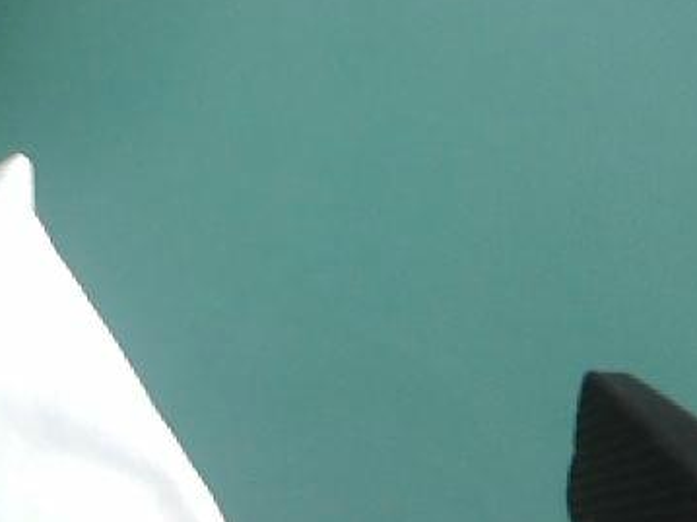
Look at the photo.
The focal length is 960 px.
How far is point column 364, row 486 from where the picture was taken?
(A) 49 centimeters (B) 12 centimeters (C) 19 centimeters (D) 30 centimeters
D
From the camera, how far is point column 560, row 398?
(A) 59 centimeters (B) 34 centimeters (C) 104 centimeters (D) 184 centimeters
B
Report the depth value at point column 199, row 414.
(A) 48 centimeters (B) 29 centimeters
B
